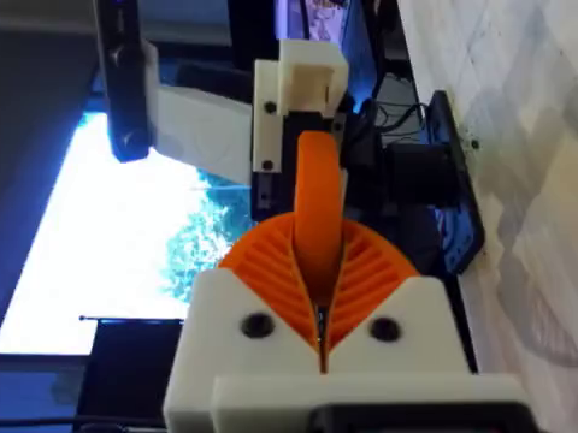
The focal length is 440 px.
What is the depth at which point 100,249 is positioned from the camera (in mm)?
3066

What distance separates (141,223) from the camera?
321.6 centimetres

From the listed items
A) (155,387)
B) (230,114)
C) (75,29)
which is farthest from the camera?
(75,29)

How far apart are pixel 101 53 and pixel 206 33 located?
3510 millimetres

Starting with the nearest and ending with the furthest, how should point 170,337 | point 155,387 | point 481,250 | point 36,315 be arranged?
1. point 481,250
2. point 155,387
3. point 170,337
4. point 36,315

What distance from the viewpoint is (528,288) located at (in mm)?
304

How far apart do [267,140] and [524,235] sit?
19.6 centimetres

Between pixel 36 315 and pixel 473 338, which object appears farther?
pixel 36 315

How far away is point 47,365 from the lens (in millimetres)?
2538

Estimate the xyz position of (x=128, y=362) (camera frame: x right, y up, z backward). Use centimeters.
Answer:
(-77.2, -70.6, -218.0)

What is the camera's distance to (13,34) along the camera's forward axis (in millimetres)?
3907

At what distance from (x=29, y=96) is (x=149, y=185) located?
1223 mm

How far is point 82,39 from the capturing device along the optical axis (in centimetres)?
401.9

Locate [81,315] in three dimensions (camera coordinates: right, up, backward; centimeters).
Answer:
(-123.4, -59.3, -270.9)

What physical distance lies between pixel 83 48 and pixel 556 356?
4466 millimetres

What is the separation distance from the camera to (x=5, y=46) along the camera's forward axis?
381.9 cm

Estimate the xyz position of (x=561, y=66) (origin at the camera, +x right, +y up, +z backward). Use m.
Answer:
(0.176, 0.097, -0.273)

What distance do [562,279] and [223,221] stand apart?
312.5 centimetres

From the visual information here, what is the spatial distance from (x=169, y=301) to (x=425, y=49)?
269.7cm

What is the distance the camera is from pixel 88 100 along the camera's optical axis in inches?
144.00

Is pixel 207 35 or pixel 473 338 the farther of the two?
pixel 207 35

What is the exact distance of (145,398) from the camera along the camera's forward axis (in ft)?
6.809

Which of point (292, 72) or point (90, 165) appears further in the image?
point (90, 165)
